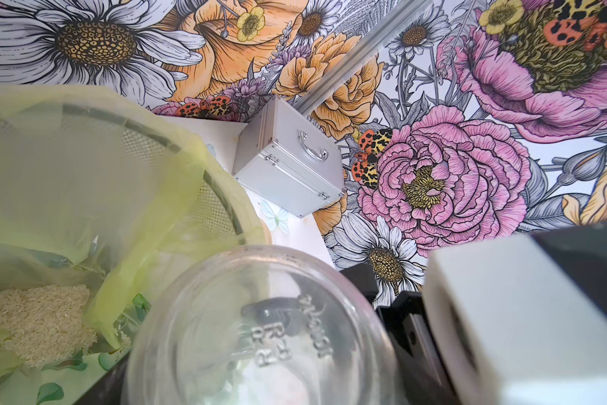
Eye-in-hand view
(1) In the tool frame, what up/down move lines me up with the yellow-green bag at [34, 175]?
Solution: 1.3 in up.
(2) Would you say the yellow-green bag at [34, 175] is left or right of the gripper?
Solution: Left.
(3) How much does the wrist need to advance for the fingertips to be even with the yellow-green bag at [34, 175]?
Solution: 4.3 in.
